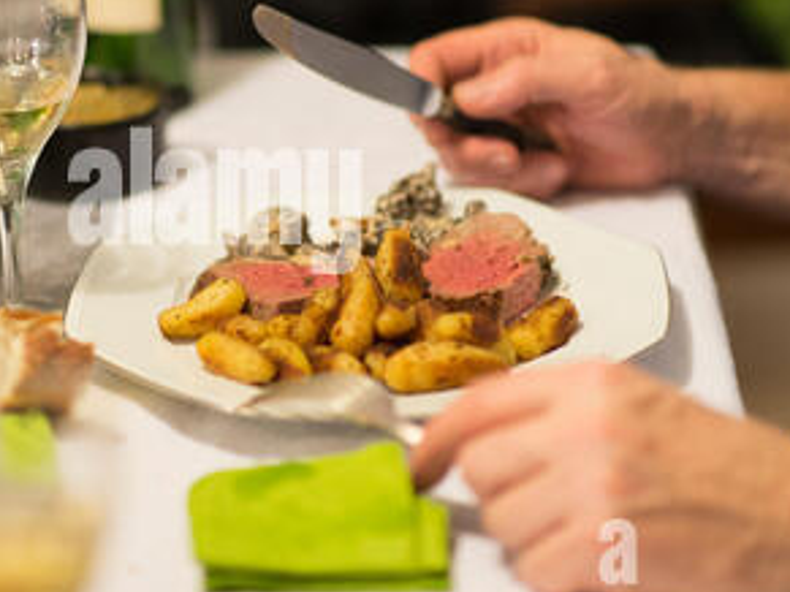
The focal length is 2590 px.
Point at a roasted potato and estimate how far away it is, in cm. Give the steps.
Position in the image: (438, 365)
Edges: (386, 373), (503, 359)
Size in pixels = sqrt((503 - 386)^2 + (373 - 359)^2) = 118 px
True size: about 5.3 cm
Distance from the camera = focal length * true size / size in pixels = 2590 * 5.3 / 118 = 116.3 cm
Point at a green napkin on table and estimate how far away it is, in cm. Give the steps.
Position in the image: (321, 528)
Edges: (191, 525), (446, 528)
Size in pixels = sqrt((446 - 191)^2 + (528 - 525)^2) = 255 px
True size: about 10.5 cm
Distance from the camera = focal length * true size / size in pixels = 2590 * 10.5 / 255 = 106.6 cm
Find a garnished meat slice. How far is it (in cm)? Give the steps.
Position in the image: (270, 283)
Edges: (199, 278), (337, 283)
Size in pixels = sqrt((337 - 199)^2 + (283 - 278)^2) = 138 px
True size: about 6.7 cm
Distance from the camera = focal length * true size / size in pixels = 2590 * 6.7 / 138 = 125.7 cm
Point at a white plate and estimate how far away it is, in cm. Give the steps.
Position in the image: (169, 275)
Edges: (66, 324), (663, 286)
Size in pixels = sqrt((663 - 66)^2 + (324 - 286)^2) = 598 px
True size: about 29.3 cm
Distance from the camera = focal length * true size / size in pixels = 2590 * 29.3 / 598 = 126.9 cm
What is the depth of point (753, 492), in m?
1.08
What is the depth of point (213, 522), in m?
1.08
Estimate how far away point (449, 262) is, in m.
1.26
